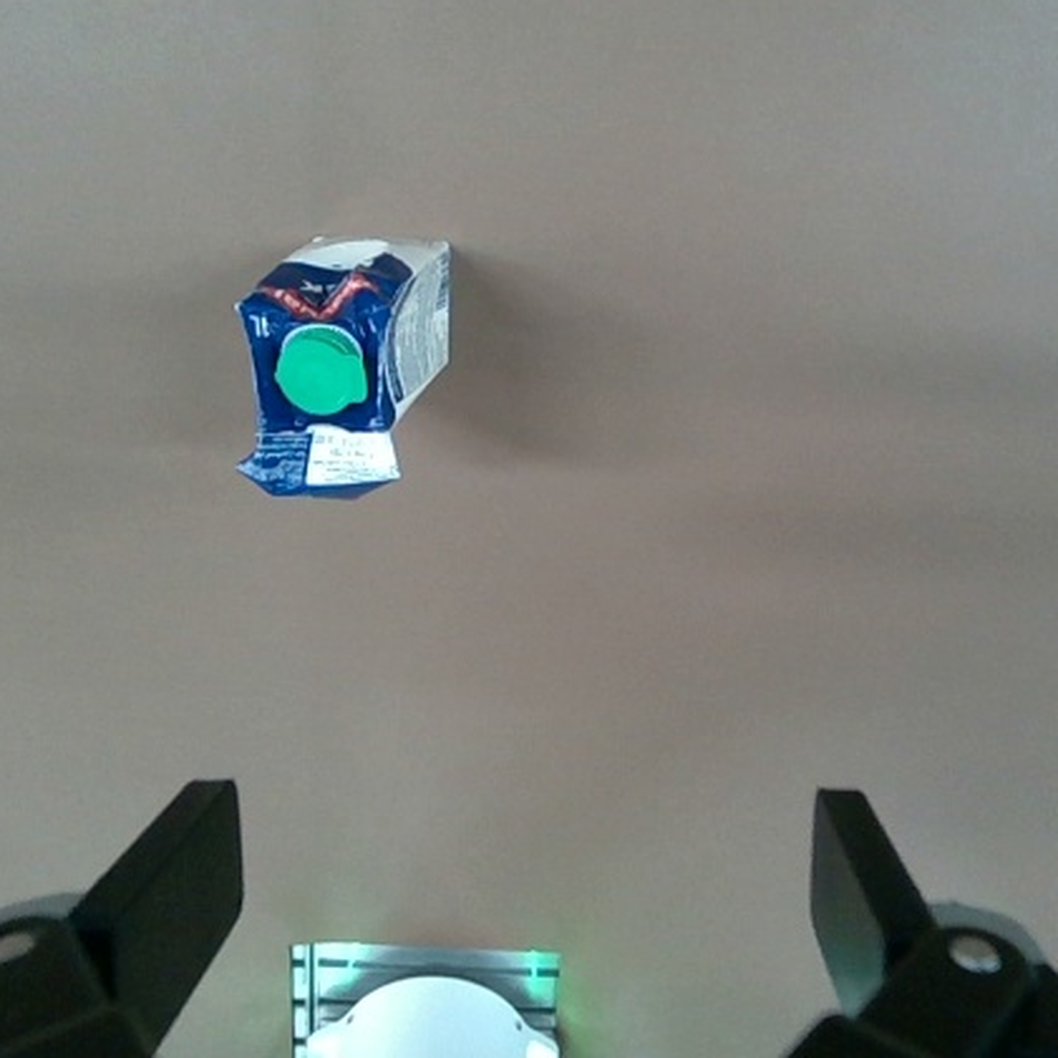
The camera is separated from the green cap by 375 millimetres.
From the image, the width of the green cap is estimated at 34 millimetres.
